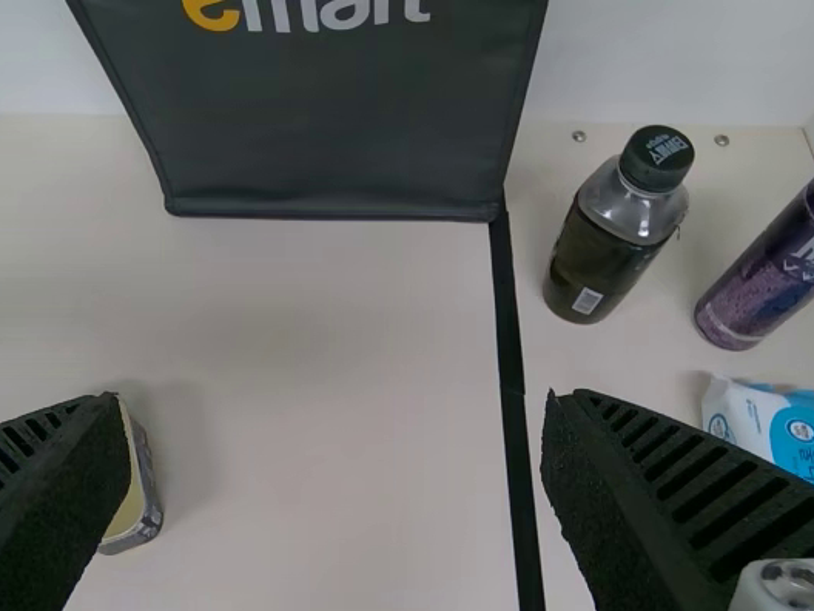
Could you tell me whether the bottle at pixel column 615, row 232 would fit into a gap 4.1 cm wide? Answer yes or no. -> No.
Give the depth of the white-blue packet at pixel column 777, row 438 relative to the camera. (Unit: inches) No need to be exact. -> Approximately 17 in.
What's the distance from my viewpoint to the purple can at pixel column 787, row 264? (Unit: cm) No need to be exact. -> Approximately 40 cm.
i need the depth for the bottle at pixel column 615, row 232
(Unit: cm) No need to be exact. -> Approximately 40 cm.
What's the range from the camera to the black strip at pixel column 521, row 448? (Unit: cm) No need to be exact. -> Approximately 46 cm.
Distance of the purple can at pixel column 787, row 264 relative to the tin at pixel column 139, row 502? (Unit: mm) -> Approximately 463 mm.
